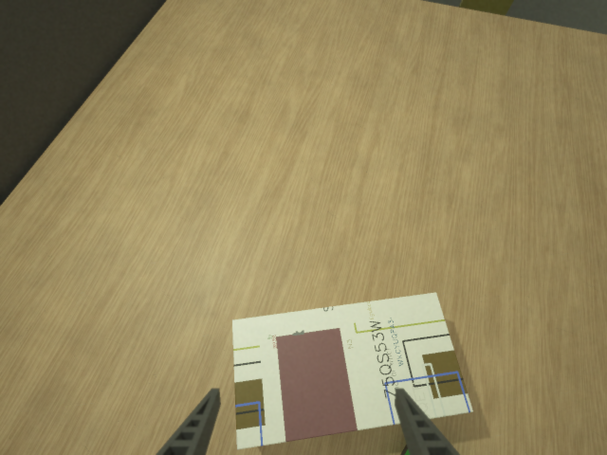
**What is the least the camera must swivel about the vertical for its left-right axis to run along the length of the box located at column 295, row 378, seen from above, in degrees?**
8°

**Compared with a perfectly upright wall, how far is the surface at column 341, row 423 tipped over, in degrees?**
90°

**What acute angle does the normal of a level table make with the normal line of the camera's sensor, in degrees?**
24°

